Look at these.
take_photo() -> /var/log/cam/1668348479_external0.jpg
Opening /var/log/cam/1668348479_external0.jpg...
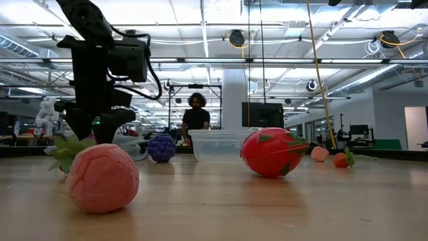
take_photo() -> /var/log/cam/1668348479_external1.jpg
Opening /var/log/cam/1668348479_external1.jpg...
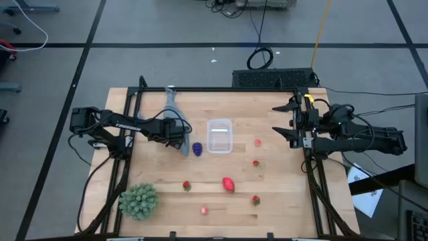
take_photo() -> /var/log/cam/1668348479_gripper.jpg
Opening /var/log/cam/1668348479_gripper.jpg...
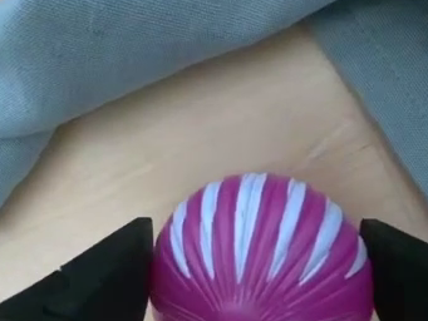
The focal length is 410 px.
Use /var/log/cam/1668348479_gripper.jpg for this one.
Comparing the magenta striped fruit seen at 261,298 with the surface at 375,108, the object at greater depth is the surface at 375,108.
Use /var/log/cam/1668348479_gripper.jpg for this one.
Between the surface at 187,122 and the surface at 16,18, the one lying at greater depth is the surface at 187,122.
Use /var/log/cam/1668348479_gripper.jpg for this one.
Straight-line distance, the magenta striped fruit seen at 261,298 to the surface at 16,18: 8.1cm.
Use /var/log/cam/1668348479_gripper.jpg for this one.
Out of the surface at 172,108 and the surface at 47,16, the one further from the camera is the surface at 172,108.
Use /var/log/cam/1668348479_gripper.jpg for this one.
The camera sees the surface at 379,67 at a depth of 10.5cm.
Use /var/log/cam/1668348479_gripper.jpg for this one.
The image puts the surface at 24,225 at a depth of 14.1cm.
